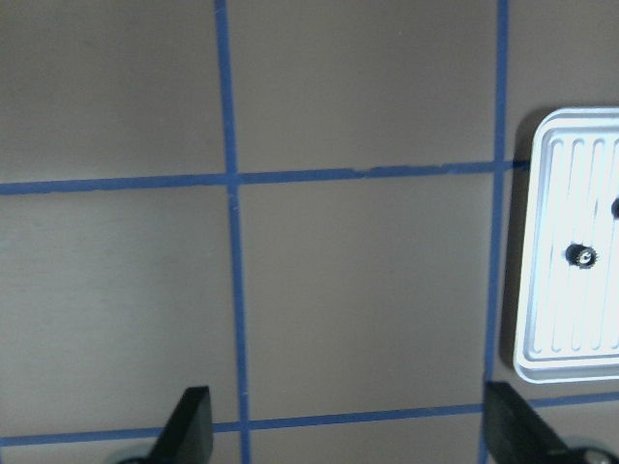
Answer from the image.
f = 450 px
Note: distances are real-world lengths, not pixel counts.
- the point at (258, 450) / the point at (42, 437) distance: 209 mm
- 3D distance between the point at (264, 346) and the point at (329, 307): 72 mm
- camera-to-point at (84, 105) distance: 376 mm
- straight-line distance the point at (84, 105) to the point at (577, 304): 486 mm
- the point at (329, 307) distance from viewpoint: 423 mm
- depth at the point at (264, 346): 426 mm
